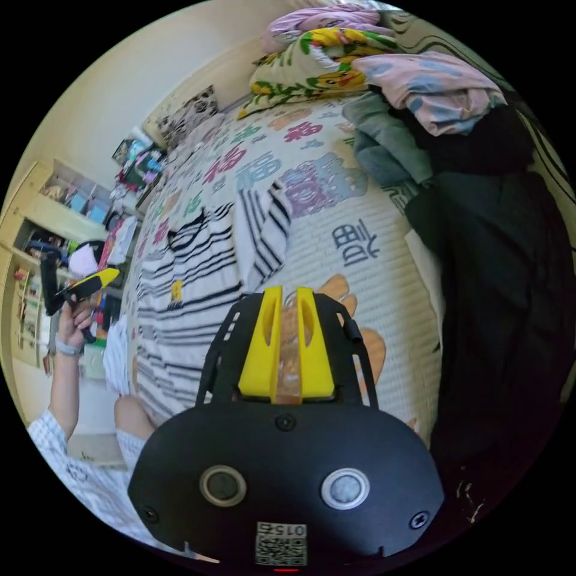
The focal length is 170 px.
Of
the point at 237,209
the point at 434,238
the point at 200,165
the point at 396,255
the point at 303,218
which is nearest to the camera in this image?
the point at 434,238

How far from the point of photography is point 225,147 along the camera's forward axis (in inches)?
24.79

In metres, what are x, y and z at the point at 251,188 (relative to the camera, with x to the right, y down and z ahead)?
(-0.103, -0.285, 0.407)

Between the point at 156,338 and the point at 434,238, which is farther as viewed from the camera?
the point at 156,338

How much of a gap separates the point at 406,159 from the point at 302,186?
22.3 centimetres

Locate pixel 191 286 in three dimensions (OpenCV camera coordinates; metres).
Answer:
(-0.259, -0.015, 0.405)

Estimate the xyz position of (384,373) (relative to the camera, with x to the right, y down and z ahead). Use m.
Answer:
(0.132, 0.112, 0.194)

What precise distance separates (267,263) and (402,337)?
0.259m

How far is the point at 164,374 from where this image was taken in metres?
0.392

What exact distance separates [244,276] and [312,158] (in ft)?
1.135

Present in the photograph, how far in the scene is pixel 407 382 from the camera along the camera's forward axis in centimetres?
17.7

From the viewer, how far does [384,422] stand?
4.2cm

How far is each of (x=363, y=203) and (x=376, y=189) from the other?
0.047 metres

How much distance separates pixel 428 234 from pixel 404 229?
0.063 meters

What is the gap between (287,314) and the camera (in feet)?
0.893

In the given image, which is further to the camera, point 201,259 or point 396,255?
point 201,259

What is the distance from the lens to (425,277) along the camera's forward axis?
0.197m

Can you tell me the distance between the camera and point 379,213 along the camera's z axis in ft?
0.834

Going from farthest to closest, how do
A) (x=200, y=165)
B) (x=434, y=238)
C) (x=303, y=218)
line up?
(x=200, y=165) → (x=303, y=218) → (x=434, y=238)

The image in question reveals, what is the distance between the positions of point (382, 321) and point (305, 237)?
19.4 cm

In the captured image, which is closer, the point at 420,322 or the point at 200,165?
the point at 420,322

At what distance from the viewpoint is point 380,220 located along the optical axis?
0.251m

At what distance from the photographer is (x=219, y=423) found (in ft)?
0.139
